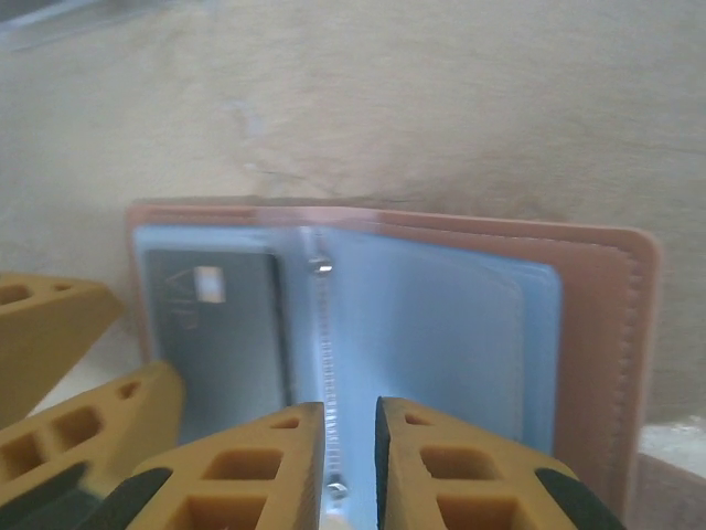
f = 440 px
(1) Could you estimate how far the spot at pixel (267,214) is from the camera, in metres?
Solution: Around 0.131 metres.
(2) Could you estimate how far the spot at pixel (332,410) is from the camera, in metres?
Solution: Around 0.128 metres.
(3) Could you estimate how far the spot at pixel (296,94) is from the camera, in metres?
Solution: Around 0.119 metres.
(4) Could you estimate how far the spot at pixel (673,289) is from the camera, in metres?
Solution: Around 0.091 metres.
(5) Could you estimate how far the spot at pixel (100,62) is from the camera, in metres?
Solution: Around 0.148 metres.
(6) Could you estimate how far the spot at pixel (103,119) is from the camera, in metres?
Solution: Around 0.153 metres.
